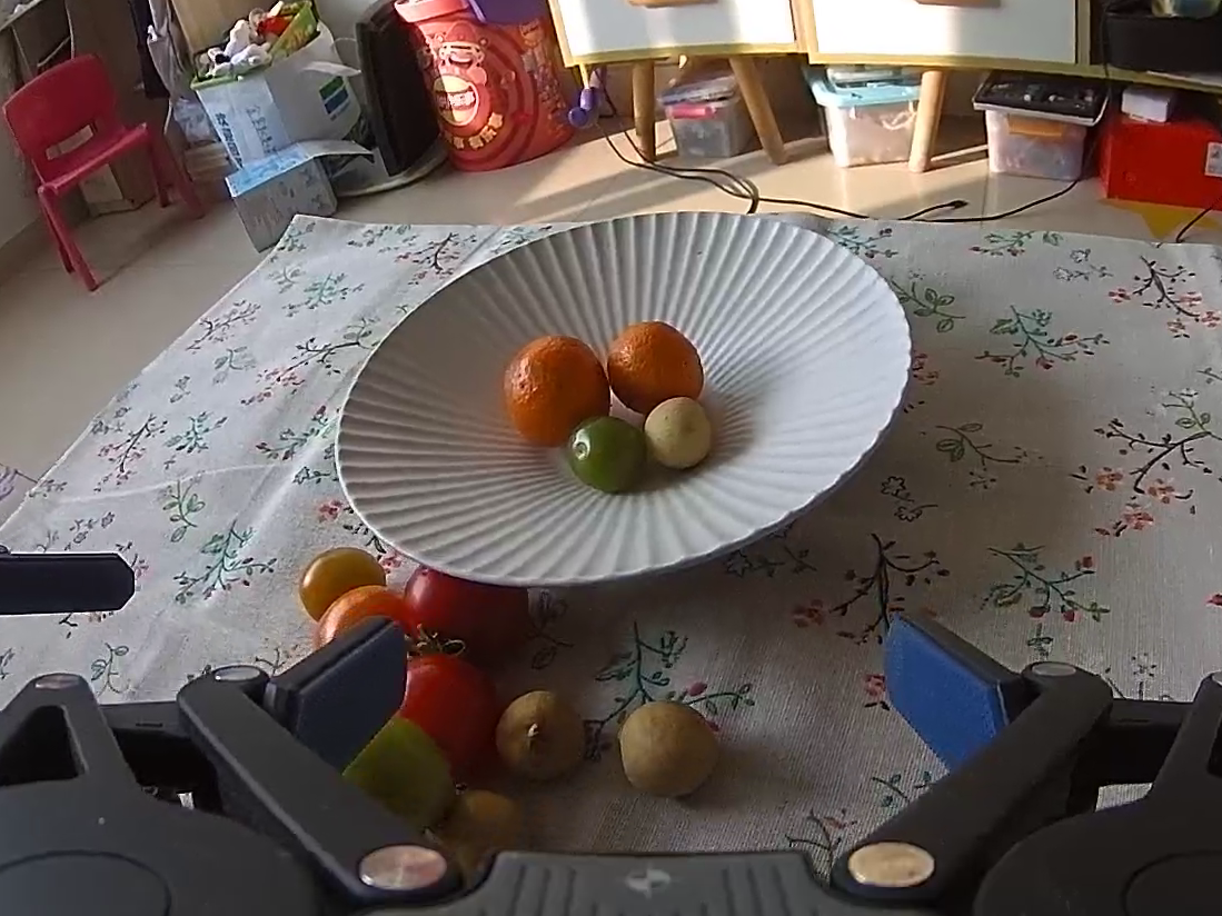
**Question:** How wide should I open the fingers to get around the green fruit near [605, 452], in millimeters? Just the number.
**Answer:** 27

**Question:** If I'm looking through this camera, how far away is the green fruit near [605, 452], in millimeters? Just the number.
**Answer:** 281

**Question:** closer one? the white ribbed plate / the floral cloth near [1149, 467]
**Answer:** floral cloth

